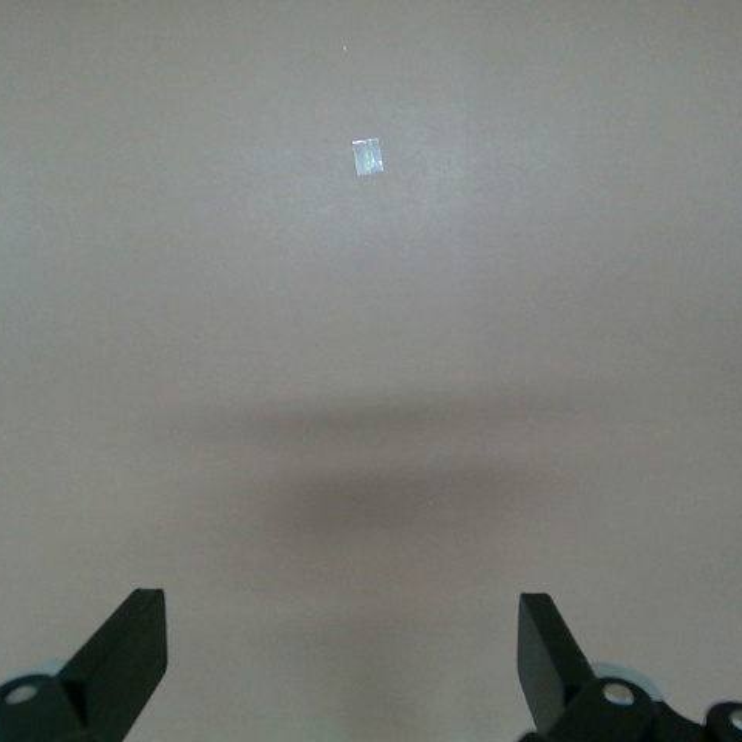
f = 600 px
Query: At which pixel can you see a small pale tape square, and how far away, in centimeters? Write "none" for anything that's not in the picture.
Result: (370, 155), 53.0 centimeters
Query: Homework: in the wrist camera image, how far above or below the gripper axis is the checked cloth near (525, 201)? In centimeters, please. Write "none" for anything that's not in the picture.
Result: none
